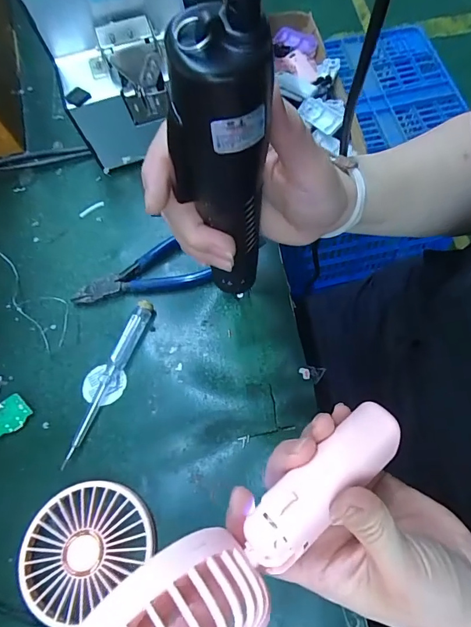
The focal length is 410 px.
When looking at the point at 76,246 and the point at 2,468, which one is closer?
the point at 2,468

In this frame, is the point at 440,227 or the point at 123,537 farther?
the point at 440,227

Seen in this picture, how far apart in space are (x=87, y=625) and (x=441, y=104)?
41.33 inches

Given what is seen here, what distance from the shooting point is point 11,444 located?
33.2 cm

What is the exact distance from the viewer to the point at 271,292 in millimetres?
369

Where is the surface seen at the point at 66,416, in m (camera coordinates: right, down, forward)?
(-0.130, 0.081, 0.337)

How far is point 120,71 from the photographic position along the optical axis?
35.4 centimetres

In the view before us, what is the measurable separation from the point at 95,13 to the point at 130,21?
2.8 cm

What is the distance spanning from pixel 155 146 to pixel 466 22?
196.7cm

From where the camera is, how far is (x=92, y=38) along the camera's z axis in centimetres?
36.6

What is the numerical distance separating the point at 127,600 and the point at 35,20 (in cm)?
40.5

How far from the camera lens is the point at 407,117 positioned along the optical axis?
871mm

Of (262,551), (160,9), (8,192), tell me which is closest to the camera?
(262,551)

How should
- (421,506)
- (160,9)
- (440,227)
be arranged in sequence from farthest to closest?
1. (160,9)
2. (440,227)
3. (421,506)

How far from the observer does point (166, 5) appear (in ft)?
1.16

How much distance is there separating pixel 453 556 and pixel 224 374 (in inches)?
7.85

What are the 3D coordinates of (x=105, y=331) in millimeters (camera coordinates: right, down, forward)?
(-109, 16, 367)

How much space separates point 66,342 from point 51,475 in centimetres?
10.5

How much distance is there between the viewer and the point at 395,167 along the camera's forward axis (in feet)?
0.98

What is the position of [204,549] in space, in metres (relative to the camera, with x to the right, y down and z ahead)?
(-0.012, 0.099, 0.175)

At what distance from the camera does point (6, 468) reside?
0.33 metres

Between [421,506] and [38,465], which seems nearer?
[421,506]

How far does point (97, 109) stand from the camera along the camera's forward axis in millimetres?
366
